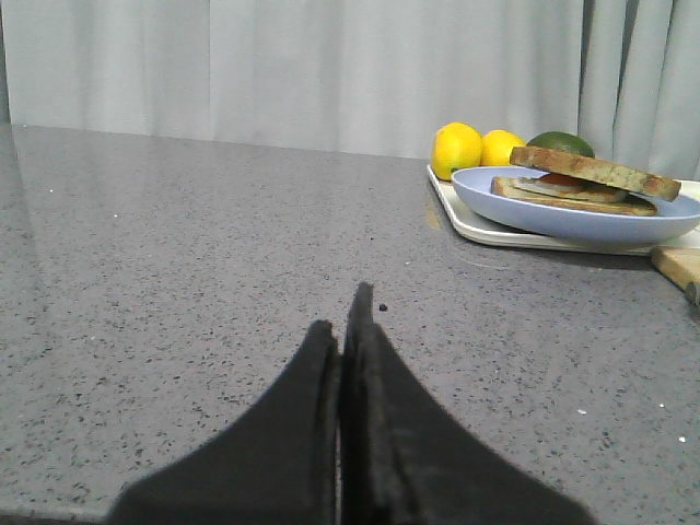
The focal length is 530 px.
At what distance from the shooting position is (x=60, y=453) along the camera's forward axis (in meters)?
0.21

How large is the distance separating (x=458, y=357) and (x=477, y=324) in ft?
0.14

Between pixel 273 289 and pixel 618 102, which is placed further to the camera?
pixel 618 102

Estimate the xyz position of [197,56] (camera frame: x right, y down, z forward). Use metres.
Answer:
(-0.210, -0.249, 0.739)

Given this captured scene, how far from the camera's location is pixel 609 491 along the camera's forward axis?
0.22m

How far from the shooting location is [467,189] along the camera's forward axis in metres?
0.48

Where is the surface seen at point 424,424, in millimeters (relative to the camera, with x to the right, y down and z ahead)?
(11, 27, 77)

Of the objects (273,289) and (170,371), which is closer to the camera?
(170,371)

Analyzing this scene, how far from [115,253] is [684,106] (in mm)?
756

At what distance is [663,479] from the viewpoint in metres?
0.23

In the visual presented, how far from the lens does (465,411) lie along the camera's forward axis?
256 millimetres

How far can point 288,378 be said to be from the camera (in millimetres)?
92

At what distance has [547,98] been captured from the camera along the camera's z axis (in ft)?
2.46

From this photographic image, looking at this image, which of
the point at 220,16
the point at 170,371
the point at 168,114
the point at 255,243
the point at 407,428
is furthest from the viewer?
the point at 168,114

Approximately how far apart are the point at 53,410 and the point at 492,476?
0.763 feet

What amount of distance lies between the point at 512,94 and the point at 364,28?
0.736 ft

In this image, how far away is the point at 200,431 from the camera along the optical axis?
23.2 cm

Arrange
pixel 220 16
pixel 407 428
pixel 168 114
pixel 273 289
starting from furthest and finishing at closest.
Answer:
pixel 168 114, pixel 220 16, pixel 273 289, pixel 407 428

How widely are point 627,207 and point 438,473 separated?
0.48m

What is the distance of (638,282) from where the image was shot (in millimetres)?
415

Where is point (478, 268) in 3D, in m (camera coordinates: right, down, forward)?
(0.099, 0.024, 0.417)

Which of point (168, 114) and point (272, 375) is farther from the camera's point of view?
point (168, 114)

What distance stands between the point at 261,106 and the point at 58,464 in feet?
2.03
